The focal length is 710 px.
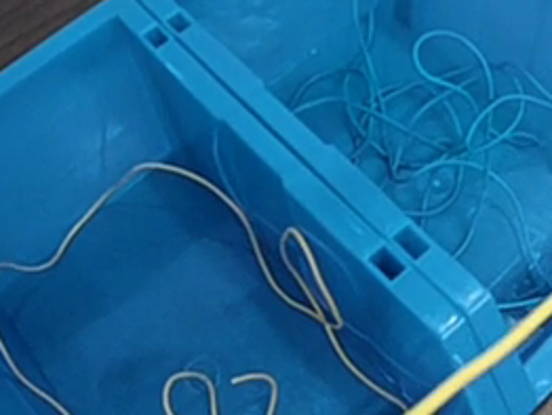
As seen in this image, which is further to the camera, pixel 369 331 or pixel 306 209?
pixel 369 331

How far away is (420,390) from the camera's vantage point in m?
0.273

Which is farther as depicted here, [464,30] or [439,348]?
[464,30]

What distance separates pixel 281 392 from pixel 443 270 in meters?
0.129

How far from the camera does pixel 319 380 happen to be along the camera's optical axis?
0.320m

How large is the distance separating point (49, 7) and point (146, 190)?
177 millimetres

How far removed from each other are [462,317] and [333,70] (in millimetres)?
218

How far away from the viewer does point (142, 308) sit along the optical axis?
1.141 feet

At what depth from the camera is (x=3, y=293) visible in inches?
13.96

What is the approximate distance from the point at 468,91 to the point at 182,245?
0.580 feet

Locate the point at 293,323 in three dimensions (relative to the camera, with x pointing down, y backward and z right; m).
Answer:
(0.055, -0.335, 0.008)

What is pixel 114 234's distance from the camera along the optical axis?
0.368 metres

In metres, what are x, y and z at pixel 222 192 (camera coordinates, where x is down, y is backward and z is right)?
(-0.007, -0.349, -0.026)

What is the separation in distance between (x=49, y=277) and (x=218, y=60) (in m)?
0.161

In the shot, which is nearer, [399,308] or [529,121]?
[399,308]

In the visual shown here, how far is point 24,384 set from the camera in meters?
0.294

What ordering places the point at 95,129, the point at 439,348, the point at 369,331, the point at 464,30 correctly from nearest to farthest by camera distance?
the point at 439,348 → the point at 369,331 → the point at 95,129 → the point at 464,30

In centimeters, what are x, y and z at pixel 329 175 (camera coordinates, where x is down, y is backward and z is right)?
(-1.1, -24.3, 1.8)

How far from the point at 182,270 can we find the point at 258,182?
0.098 meters

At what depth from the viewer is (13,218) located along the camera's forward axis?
33.4cm

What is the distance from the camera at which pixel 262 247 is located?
35.1 centimetres

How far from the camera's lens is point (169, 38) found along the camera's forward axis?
28.2cm

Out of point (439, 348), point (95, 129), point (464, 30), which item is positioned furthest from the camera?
point (464, 30)
